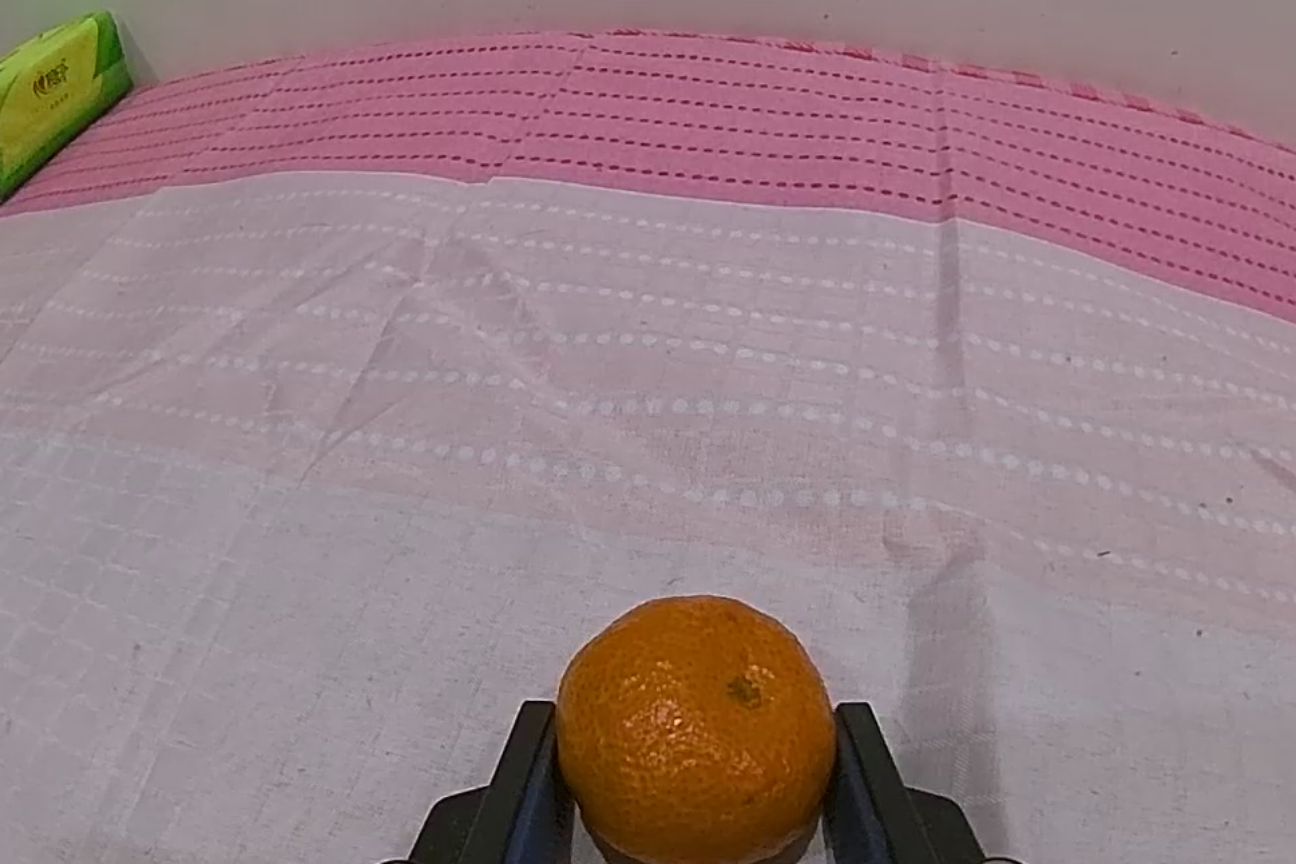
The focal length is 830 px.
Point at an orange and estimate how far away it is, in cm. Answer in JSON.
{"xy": [694, 730], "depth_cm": 10.2}
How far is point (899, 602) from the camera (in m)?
0.15
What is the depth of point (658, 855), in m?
0.10
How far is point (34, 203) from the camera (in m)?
0.29
